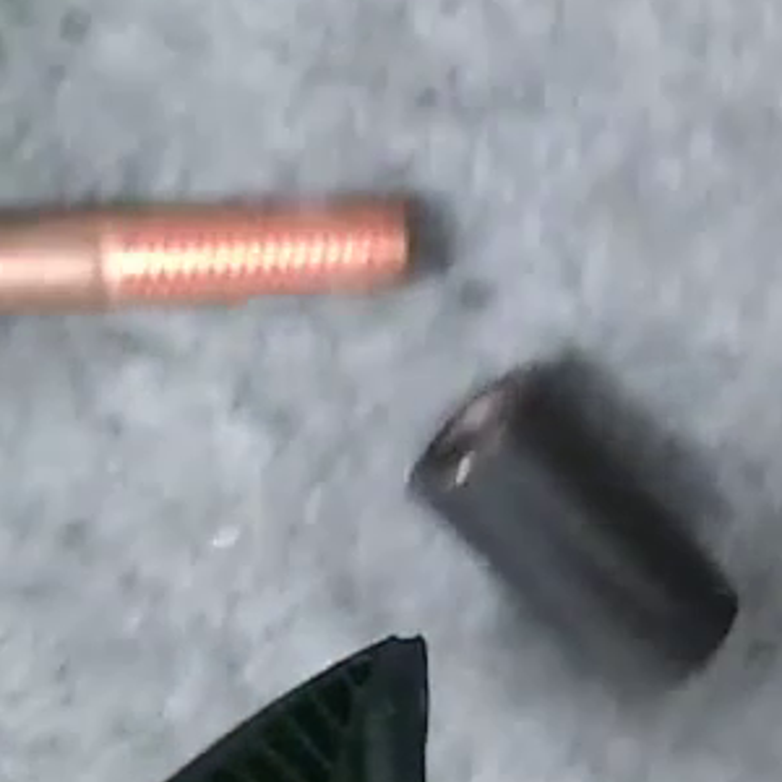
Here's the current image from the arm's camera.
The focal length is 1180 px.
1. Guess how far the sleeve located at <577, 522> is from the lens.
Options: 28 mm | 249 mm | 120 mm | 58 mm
120 mm
